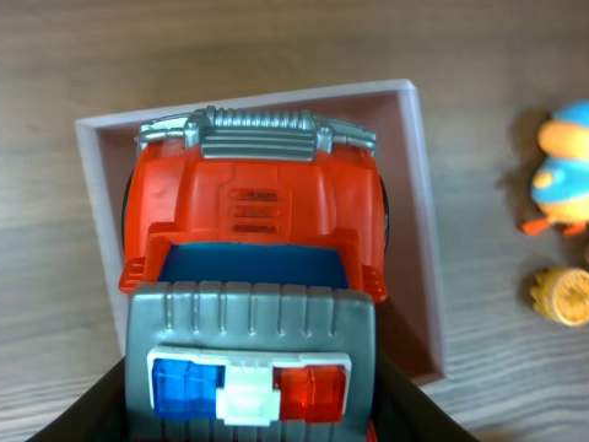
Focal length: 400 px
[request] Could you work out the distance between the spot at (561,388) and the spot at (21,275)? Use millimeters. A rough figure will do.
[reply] Around 494 millimetres.
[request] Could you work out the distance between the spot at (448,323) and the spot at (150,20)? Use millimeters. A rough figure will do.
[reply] Around 353 millimetres.
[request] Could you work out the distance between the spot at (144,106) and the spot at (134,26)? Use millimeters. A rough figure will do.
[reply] Around 58 millimetres.
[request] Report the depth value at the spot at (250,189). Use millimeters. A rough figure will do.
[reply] Around 78 millimetres.
